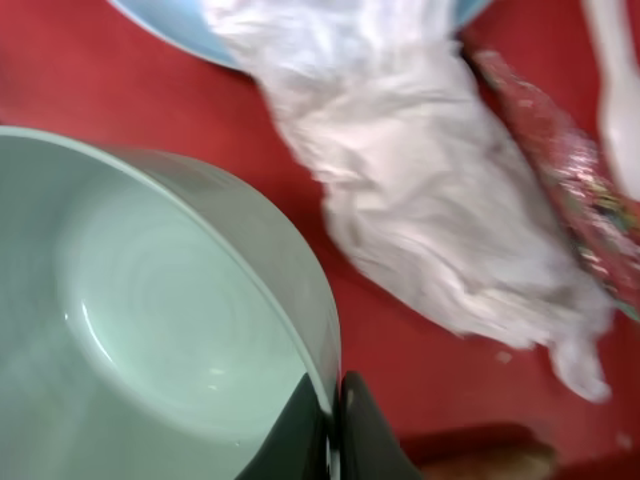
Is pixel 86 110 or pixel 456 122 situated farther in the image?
pixel 86 110

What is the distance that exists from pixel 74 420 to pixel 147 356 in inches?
0.99

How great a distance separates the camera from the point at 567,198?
0.539 ft

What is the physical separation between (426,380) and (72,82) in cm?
18.3

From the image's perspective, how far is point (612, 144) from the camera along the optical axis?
0.176 m

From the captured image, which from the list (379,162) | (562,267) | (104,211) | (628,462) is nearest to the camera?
(104,211)

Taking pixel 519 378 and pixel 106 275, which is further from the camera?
pixel 519 378

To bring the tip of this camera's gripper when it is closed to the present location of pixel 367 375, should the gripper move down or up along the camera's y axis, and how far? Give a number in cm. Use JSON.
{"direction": "down", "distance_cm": 2.2}

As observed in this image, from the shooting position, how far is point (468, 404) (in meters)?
0.182

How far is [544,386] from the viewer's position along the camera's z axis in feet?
0.605

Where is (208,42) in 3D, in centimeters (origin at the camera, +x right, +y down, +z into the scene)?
(-4.0, -7.2, 15.9)

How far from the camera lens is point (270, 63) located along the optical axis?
14.0 cm

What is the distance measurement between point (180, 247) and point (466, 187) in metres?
0.096

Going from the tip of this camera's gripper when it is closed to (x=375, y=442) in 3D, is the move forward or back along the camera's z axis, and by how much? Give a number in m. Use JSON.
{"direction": "back", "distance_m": 0.033}

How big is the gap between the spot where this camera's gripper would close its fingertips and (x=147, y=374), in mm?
67

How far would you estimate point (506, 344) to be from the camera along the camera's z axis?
18.2cm

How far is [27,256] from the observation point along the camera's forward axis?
11.9 centimetres

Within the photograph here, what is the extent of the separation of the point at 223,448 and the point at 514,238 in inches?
4.83

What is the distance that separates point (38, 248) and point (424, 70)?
0.406ft

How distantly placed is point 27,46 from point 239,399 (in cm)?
15.1

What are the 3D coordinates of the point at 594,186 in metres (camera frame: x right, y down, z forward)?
(0.112, -0.022, 0.171)

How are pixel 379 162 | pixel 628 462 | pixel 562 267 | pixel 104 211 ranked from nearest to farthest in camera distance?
pixel 104 211 → pixel 379 162 → pixel 562 267 → pixel 628 462

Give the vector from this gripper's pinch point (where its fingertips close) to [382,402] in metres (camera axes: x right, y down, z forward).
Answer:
(0.023, 0.034, 0.084)

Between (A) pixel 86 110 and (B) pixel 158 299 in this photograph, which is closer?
(B) pixel 158 299

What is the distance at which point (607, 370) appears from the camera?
7.35 inches

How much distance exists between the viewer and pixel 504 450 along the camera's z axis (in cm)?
17.6

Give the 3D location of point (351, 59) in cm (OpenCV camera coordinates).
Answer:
(1.0, -6.0, 14.2)
